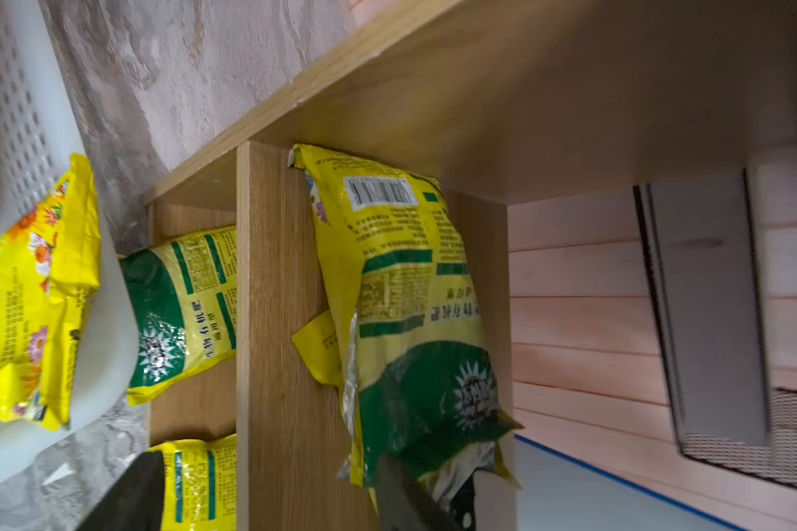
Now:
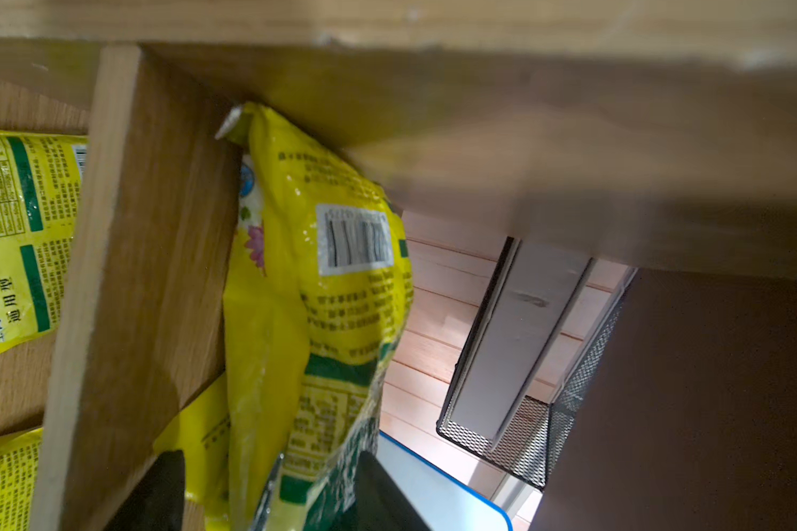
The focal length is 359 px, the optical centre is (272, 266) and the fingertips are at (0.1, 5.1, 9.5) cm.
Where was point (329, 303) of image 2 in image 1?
[362, 223]
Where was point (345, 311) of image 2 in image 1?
[373, 224]
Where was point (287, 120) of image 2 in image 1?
[320, 147]
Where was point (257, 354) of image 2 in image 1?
[338, 273]
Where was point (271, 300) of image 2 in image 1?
[338, 240]
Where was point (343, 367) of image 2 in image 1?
[383, 258]
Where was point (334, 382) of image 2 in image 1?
[381, 269]
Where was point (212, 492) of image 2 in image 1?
[336, 377]
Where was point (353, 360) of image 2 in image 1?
[385, 250]
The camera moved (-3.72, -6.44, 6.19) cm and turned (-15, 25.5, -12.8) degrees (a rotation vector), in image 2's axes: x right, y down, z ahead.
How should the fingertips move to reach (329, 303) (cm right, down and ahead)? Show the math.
Match in image 1: (362, 223)
Lens distortion: small
Without the rotation = (362, 223) rotated by (15, -25.5, 12.8) degrees = (219, 127)
Shift in y = 127 − 303 = -176 px
Pixels from centre = 127 − 266 = -139 px
Depth = (focal length × move down − pixels from centre × move ahead) / shift = (359 × (-6.44) − (-139) × 6.19) / (-176) = (-2311.96 − (-860.41)) / (-176) = -1451.55 / (-176) = 8.2 cm
Right of the camera = (x − centre x) × depth / focal length = (329 − 272) × 8.2 / 359 = 1.3 cm
Down from the camera = (y − centre y) × depth / focal length = (303 − 266) × 8.2 / 359 = 0.8 cm
From the fingertips = (right, down, depth) − fingertips = (1.3, 0.8, 8.2) − (0.1, 5.1, 9.5) = (1.2, -4.3, -1.3) cm
Between the fingers? no
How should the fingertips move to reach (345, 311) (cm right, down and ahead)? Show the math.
Match in image 1: (373, 224)
Lens distortion: small
Without the rotation = (373, 224) rotated by (15, -25.5, 12.8) degrees = (230, 132)
Shift in y = 132 − 311 = -179 px
Pixels from centre = 132 − 266 = -134 px
Depth = (focal length × move down − pixels from centre × move ahead) / shift = (359 × (-6.44) − (-134) × 6.19) / (-179) = (-2311.96 − (-829.46)) / (-179) = -1482.5 / (-179) = 8.3 cm
Right of the camera = (x − centre x) × depth / focal length = (345 − 272) × 8.3 / 359 = 1.7 cm
Down from the camera = (y − centre y) × depth / focal length = (311 − 266) × 8.3 / 359 = 1.0 cm
From the fingertips = (right, down, depth) − fingertips = (1.7, 1.0, 8.3) − (0.1, 5.1, 9.5) = (1.6, -4.1, -1.2) cm
Between the fingers? no
